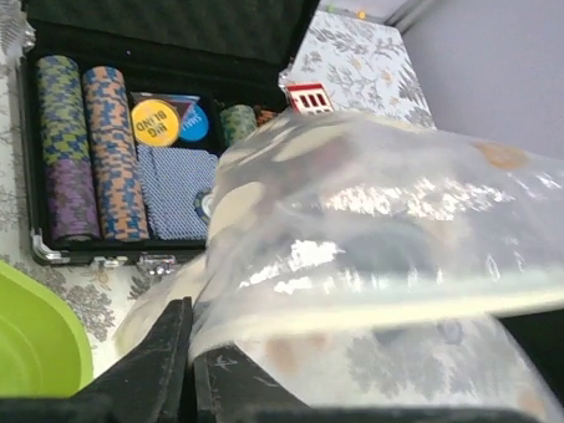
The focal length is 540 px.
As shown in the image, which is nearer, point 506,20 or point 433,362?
point 433,362

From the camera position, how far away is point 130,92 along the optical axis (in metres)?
0.520

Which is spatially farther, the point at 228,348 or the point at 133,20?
the point at 133,20

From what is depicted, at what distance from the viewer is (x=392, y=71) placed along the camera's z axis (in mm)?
842

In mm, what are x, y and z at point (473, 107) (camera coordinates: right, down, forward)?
(271, -148, 835)

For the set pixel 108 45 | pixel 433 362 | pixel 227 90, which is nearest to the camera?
pixel 108 45

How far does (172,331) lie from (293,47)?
0.547 meters

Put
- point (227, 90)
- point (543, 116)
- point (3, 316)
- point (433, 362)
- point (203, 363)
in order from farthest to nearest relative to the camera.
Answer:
point (543, 116) > point (433, 362) > point (227, 90) > point (3, 316) > point (203, 363)

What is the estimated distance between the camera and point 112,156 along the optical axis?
0.446 m

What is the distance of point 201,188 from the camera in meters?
0.509

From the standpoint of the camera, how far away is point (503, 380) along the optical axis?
69.1cm

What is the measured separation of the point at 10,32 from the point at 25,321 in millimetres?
297

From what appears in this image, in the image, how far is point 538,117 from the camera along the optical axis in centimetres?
76.4

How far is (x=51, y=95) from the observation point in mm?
439

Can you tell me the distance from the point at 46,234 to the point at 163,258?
0.326ft

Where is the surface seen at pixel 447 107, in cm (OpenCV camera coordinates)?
(24.5, -15.5, 86.8)

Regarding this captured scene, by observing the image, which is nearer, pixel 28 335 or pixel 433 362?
pixel 28 335

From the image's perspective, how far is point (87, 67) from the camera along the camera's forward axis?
0.484 m

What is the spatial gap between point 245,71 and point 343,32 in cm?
26.8

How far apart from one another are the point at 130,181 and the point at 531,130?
1.853 feet

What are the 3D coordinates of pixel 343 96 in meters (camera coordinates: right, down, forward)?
(0.077, -0.152, 0.747)

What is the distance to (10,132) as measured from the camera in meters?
0.448
